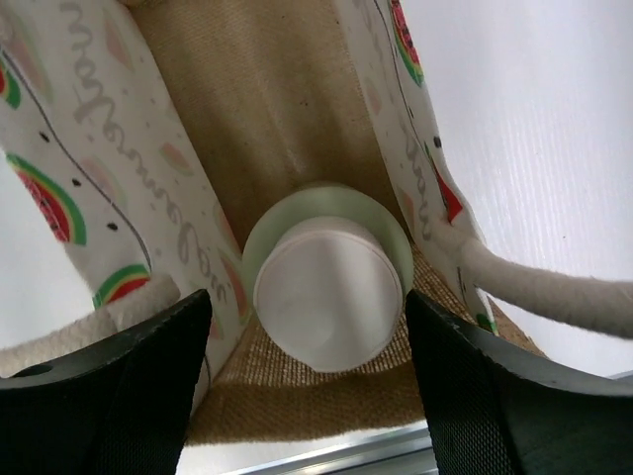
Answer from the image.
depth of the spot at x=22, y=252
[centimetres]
27.1
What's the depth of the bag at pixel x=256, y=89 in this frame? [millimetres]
244
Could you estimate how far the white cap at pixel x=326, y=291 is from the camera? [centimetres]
11.6
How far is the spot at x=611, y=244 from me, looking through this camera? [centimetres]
27.1
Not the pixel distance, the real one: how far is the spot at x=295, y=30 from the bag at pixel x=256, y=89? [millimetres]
43
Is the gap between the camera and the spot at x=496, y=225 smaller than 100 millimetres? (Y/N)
N.
